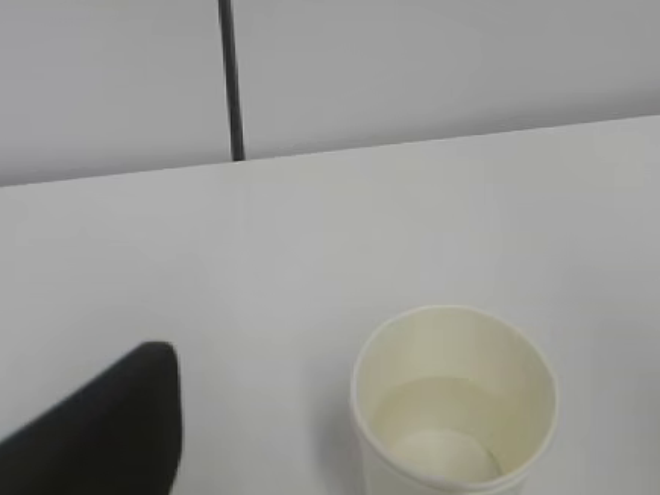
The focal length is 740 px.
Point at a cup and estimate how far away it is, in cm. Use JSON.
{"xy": [452, 394], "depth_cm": 30.1}
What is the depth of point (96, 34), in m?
0.411
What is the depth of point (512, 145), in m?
0.507
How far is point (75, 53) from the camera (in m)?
0.415
